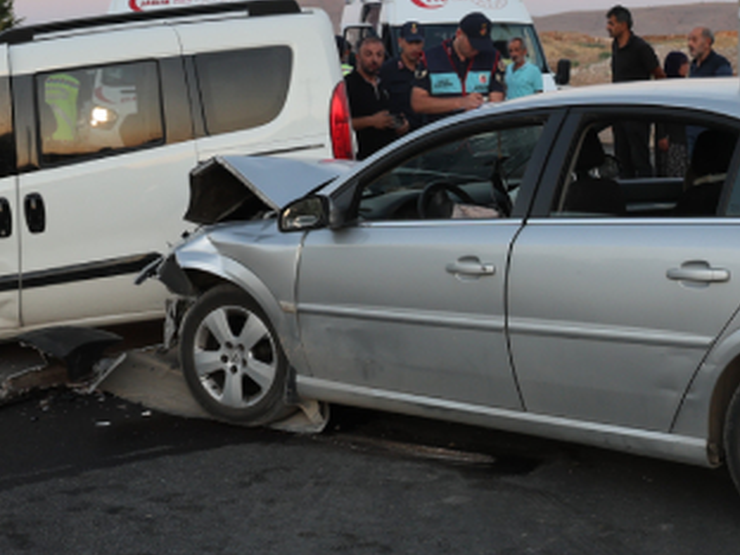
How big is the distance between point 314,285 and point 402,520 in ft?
4.42

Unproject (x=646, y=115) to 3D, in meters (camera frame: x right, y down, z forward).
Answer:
(1.04, -0.62, 5.60)

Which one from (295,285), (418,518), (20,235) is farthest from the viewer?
(20,235)

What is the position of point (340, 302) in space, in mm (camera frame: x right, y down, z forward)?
(-133, 107, 6386)

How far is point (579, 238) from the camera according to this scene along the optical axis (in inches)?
217

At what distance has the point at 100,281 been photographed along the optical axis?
826cm

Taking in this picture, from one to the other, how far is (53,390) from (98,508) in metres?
2.27

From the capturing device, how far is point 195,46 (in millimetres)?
8543

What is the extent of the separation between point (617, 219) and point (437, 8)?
15.4 meters

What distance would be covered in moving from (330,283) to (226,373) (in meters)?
0.87

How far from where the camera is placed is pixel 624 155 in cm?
576

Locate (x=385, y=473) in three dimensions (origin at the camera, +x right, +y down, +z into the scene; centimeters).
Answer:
(6, 82, 622)

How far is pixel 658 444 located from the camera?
17.6 feet

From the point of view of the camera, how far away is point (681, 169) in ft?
18.2

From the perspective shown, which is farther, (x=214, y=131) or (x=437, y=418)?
(x=214, y=131)

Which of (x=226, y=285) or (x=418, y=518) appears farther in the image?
(x=226, y=285)

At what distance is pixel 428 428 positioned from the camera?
6948mm

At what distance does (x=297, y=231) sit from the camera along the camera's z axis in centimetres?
663

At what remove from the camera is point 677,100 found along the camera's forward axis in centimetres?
554

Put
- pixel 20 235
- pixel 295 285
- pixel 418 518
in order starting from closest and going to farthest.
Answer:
pixel 418 518 < pixel 295 285 < pixel 20 235

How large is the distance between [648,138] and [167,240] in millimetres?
3350

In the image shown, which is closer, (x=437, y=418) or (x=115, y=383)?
(x=437, y=418)

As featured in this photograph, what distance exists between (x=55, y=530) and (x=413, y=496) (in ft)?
4.61
